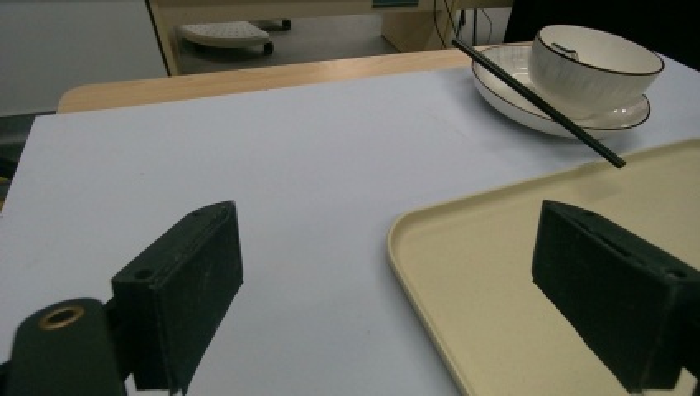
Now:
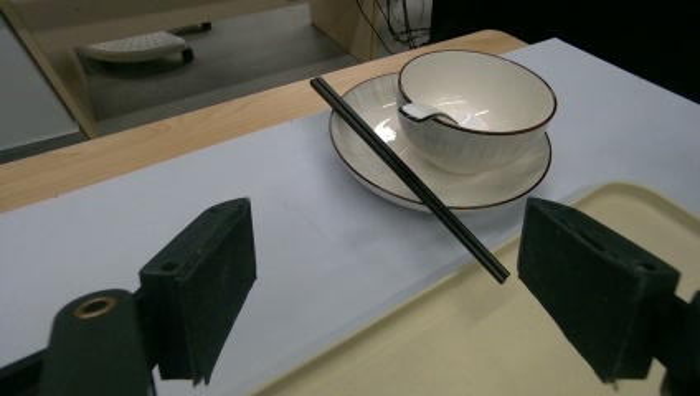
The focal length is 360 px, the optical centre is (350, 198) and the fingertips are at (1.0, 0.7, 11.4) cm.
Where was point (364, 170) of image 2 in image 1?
[504, 96]
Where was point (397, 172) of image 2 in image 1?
[531, 100]
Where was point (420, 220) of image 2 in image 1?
[541, 142]
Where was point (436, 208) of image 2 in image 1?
[565, 122]
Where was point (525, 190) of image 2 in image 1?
[631, 124]
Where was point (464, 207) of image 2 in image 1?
[585, 126]
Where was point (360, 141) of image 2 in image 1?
[499, 80]
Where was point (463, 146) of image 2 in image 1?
[589, 81]
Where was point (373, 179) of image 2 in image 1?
[512, 102]
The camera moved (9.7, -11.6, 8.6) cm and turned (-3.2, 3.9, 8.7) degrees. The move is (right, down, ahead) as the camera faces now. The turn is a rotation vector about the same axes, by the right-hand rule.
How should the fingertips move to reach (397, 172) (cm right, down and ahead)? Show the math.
Match in image 1: (531, 100)
Lens distortion: small
With the camera's turn undone = (531, 100) rotated by (3.2, -3.9, -8.7) degrees = (486, 57)
Parallax in y = 57 - 172 = -115 px
Pixels from centre = 57 - 198 = -141 px
Depth = (focal length * move down - pixels from centre * move ahead) / parallax = (360 * (-11.6) - (-141) * 8.6) / (-115) = (-4176 - (-1212.6)) / (-115) = -2963.4 / (-115) = 25.8 cm
Right of the camera = (x - centre x) * depth / focal length = (397 - 350) * 25.8 / 360 = 3.4 cm
Down from the camera = (y - centre y) * depth / focal length = (172 - 198) * 25.8 / 360 = -1.9 cm
From the fingertips = (right, down, depth) - fingertips = (3.4, -1.9, 25.8) - (1.0, 0.7, 11.4) = (2.4, -2.6, 14.4) cm
Between the fingers? no
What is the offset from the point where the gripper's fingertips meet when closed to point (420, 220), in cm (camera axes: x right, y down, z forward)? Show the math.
Match in image 1: (541, 142)
Lens distortion: small
With the camera's turn undone = (541, 142) rotated by (3.2, -3.9, -8.7) degrees = (501, 97)
Parallax in y = 97 - 220 = -123 px
Pixels from centre = 97 - 198 = -101 px
Depth = (focal length * move down - pixels from centre * move ahead) / parallax = (360 * (-11.6) - (-101) * 8.6) / (-123) = (-4176 - (-868.6)) / (-123) = -3307.4 / (-123) = 26.9 cm
Right of the camera = (x - centre x) * depth / focal length = (420 - 350) * 26.9 / 360 = 5.2 cm
Down from the camera = (y - centre y) * depth / focal length = (220 - 198) * 26.9 / 360 = 1.6 cm
From the fingertips = (right, down, depth) - fingertips = (5.2, 1.6, 26.9) - (1.0, 0.7, 11.4) = (4.2, 0.9, 15.5) cm
Between the fingers? no
